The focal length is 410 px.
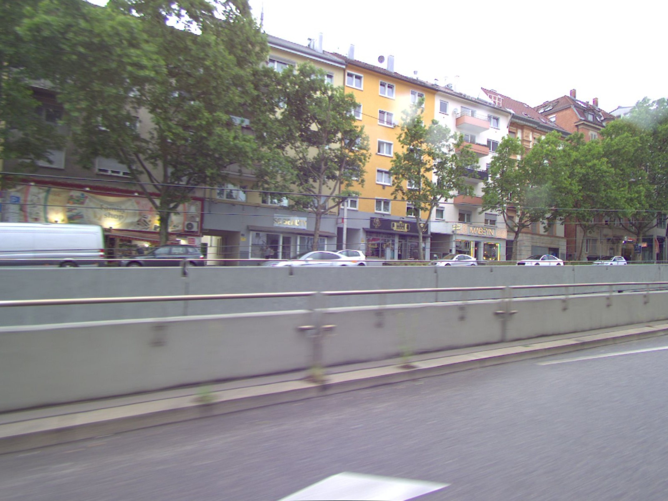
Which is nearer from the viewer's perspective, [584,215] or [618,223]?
[584,215]

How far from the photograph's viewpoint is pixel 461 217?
44912mm

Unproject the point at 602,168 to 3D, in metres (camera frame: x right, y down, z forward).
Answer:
(26.11, -7.64, 39.39)

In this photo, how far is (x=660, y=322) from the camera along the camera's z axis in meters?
8.46

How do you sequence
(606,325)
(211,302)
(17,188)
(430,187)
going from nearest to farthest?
(606,325) < (211,302) < (17,188) < (430,187)

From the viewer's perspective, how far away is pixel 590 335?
7.09 metres

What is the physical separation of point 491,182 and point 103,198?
110 feet

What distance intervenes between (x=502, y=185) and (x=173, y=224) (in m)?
29.8

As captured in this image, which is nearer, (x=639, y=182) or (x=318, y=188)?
(x=318, y=188)

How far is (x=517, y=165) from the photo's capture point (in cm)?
3868

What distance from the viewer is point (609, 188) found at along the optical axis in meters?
41.1

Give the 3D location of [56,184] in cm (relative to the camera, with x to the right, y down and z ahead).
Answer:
(-1857, -426, 2802)

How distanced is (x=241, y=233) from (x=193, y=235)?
12.2 ft

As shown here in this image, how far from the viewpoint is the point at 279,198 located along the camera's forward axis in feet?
97.1

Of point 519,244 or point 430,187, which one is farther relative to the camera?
point 519,244

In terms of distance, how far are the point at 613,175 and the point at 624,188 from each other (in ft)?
7.84

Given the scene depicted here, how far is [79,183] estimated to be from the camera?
2875 centimetres

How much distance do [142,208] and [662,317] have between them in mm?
30484

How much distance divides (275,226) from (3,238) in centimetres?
1830

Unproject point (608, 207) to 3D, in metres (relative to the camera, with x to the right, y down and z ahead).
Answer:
(31.65, -4.75, 46.67)

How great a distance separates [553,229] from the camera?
52.1 metres

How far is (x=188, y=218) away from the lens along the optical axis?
104ft

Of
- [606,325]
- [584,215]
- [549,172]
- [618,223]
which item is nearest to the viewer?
[606,325]
